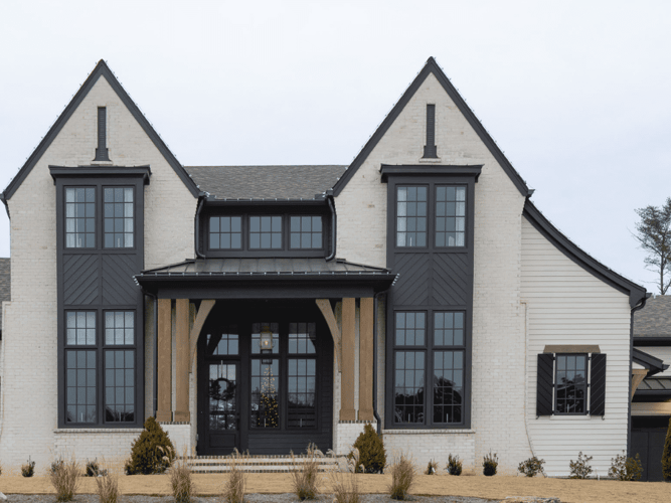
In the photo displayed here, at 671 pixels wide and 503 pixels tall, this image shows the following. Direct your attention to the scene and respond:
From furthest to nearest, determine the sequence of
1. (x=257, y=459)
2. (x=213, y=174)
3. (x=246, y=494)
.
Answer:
1. (x=213, y=174)
2. (x=257, y=459)
3. (x=246, y=494)

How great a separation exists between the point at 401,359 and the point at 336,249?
2907mm

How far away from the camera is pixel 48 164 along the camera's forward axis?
768 inches

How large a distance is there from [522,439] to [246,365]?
6.60 m

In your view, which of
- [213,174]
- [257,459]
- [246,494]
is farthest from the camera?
[213,174]

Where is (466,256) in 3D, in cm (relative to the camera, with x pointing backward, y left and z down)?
(-1911, -297, 10)

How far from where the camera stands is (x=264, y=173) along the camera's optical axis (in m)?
22.7

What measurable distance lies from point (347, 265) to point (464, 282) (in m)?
2.68

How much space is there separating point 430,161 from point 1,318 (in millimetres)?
11217

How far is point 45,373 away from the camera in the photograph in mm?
19295

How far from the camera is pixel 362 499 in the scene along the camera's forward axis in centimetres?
1311

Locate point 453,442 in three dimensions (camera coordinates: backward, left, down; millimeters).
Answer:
(-18799, -2632, 4262)

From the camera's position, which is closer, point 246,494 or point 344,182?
point 246,494

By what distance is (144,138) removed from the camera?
64.4 ft

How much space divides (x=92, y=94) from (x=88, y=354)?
6.02 meters

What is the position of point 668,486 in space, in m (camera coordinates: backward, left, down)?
(-15.98, -6.35, 4.48)

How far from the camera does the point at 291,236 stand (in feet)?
65.4

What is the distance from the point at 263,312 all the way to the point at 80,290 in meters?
4.17

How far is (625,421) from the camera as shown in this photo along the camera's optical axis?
64.4ft

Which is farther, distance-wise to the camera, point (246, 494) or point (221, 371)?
point (221, 371)

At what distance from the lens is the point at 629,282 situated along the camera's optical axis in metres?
19.6

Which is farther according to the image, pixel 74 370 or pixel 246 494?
pixel 74 370

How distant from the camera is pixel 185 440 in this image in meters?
18.0
